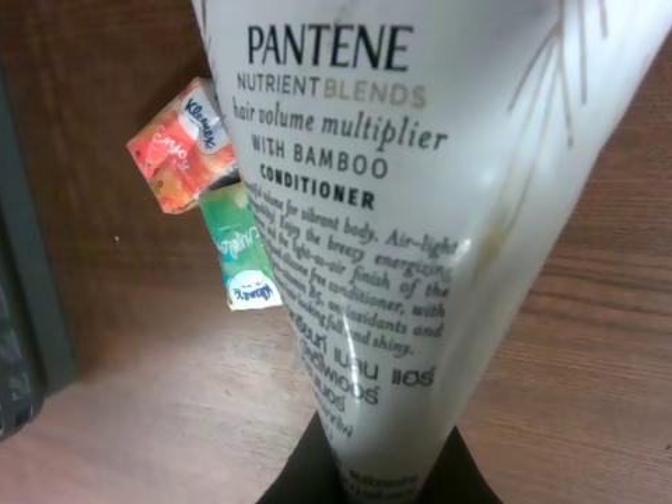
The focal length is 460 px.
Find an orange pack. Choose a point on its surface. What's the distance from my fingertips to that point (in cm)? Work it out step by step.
Where the fingertips would meet: at (373, 417), depth ≈ 9.5 cm
Orange pack: at (179, 149), depth ≈ 26.9 cm
Forward = object depth - fingertip depth = 26.9 - 9.5 = 17.4 cm
Right of the fingertips ≈ -11.5 cm
Down from the fingertips ≈ -9.5 cm
Straight-line distance = √(forward² + right² + down²) = √(17.4² + (-11.5)² + (-9.5)²) = 22.9 cm
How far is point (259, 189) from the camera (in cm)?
6.4
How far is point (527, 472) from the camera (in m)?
0.256
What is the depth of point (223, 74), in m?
0.062
